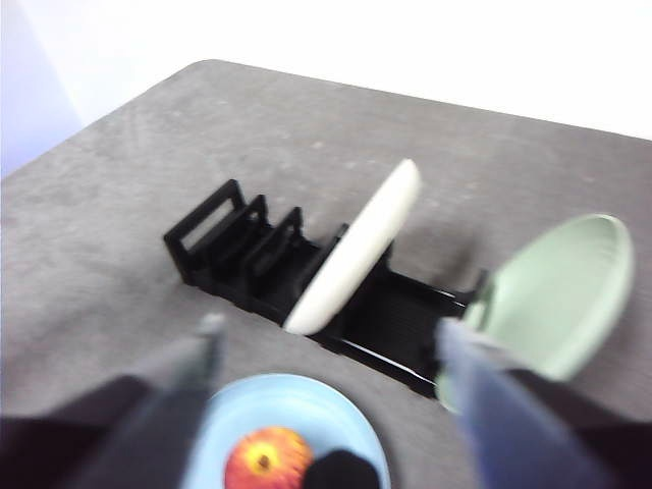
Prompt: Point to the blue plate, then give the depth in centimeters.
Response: [336, 423], 41.5 centimeters

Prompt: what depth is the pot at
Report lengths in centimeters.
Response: not in view

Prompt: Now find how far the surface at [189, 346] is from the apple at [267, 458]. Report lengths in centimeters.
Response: 26.9 centimeters

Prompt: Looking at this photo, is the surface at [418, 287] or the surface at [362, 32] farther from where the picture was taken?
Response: the surface at [362, 32]

